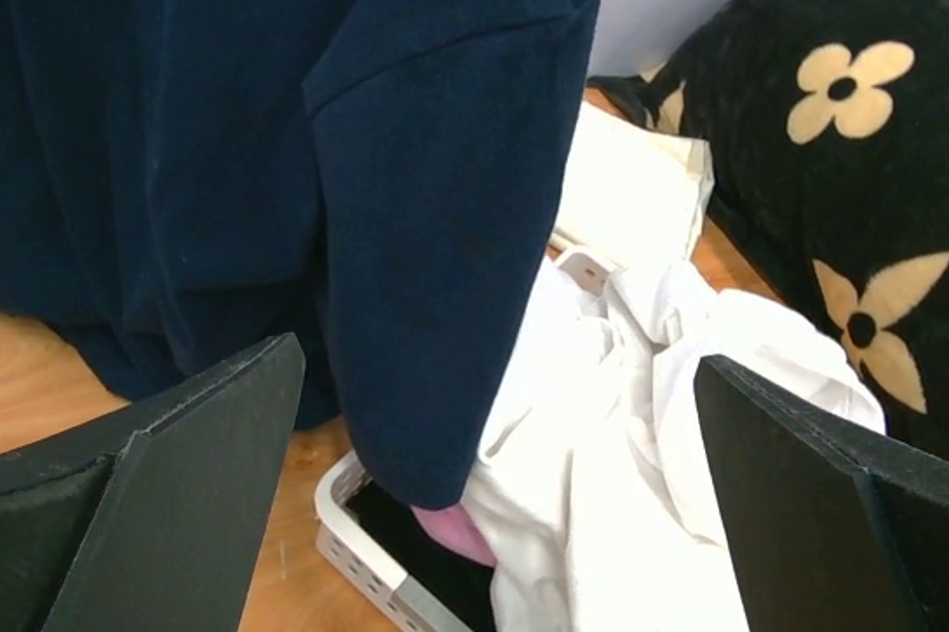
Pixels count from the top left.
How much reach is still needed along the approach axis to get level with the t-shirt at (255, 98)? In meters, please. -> The t-shirt at (255, 98) is 0.13 m ahead.
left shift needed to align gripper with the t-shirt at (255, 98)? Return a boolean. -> true
